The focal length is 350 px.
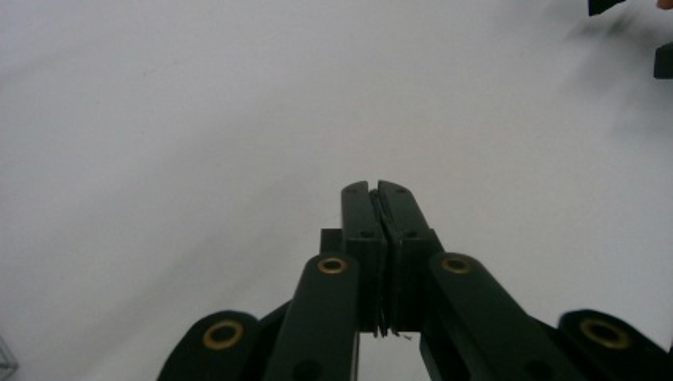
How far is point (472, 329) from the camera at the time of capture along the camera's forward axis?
5.5 cm

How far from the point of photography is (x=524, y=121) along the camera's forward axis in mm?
238

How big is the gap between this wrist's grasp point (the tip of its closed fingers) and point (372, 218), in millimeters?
24

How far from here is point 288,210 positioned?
0.190 meters

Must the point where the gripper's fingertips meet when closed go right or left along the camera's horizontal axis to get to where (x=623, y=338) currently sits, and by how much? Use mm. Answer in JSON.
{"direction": "right", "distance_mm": 37}

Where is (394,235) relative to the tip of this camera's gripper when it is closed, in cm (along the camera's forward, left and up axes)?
(-3.2, -0.4, -0.3)

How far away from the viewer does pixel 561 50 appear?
0.282 metres

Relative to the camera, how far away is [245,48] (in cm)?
25.1

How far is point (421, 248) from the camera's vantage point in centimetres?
7.9

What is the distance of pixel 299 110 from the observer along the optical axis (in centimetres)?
22.6

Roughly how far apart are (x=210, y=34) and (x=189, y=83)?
0.171 ft

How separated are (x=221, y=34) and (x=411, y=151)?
0.549ft

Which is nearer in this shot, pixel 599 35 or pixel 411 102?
pixel 411 102

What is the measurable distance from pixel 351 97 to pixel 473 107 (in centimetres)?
8.6

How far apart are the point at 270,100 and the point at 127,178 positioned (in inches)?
3.82

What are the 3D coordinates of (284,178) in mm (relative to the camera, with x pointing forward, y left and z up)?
(200, 30, 7)

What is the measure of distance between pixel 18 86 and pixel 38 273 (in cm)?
13.3

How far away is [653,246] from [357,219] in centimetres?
20.9

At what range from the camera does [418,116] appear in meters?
0.232

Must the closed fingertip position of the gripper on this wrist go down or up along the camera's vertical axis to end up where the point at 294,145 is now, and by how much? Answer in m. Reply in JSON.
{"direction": "up", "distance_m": 0.035}

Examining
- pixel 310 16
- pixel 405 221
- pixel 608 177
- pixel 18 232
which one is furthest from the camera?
pixel 310 16

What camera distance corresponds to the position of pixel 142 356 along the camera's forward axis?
0.489 ft

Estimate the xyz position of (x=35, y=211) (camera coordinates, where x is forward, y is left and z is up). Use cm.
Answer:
(17.7, 15.6, -1.1)

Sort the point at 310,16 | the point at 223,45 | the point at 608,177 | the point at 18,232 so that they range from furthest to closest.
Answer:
the point at 310,16 > the point at 223,45 > the point at 608,177 > the point at 18,232

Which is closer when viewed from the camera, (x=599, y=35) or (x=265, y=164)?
(x=265, y=164)

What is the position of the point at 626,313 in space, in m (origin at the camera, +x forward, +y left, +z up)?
(0.176, -0.149, -0.063)
